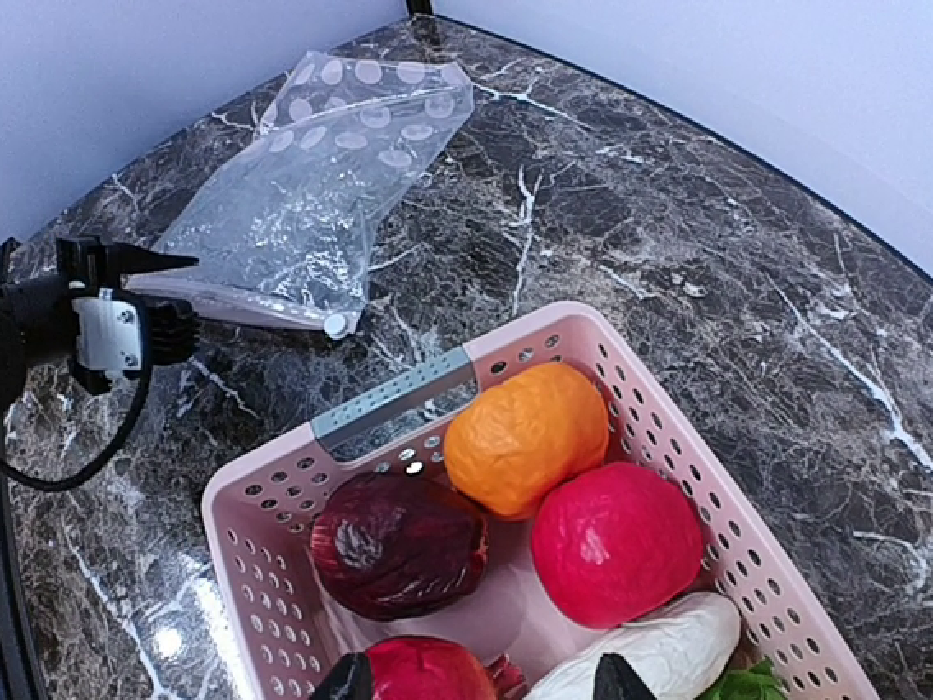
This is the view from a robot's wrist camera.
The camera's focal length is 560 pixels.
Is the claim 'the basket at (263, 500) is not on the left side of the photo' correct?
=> no
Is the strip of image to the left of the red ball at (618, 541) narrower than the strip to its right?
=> no
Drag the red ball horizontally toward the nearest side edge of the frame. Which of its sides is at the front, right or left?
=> right
